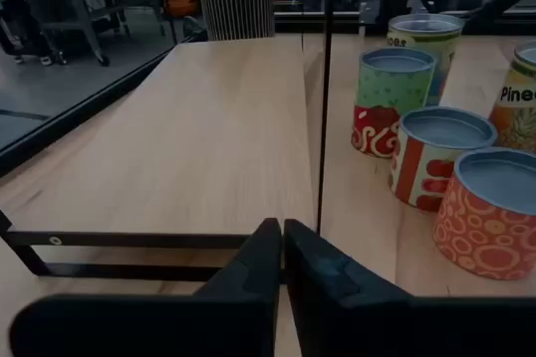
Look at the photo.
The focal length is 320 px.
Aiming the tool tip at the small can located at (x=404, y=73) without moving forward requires 0.105m right and 0.049m up.
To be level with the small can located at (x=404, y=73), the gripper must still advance 0.169m.
